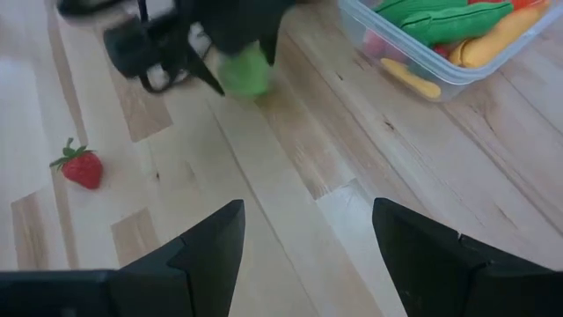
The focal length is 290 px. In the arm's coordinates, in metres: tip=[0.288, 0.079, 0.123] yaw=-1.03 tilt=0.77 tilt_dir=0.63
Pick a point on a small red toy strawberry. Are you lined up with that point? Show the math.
Small red toy strawberry: pixel (79, 163)
Spot straight below the gripper: (311, 249)
Error right in the image ≈ -0.214 m
Error up in the image ≈ 0.077 m
Image right, in the arm's axes = (cos(yaw), sin(yaw)) = (cos(-1.03), sin(-1.03)) = (0.515, -0.857)
Image up, in the arm's axes = (-sin(yaw), cos(yaw)) = (0.857, 0.515)
Move = error right × image right + error up × image up = -0.214 × (0.515, -0.857) + 0.077 × (0.857, 0.515) = (-0.044, 0.223) m
Goal = tip + move = (0.288, 0.079) + (-0.044, 0.223) = (0.244, 0.302) m
Distance to move = √((-0.044)² + 0.223²) = 0.227 m
Lined up (within 0.02 m)? 0.227 ≥ 0.02, so no
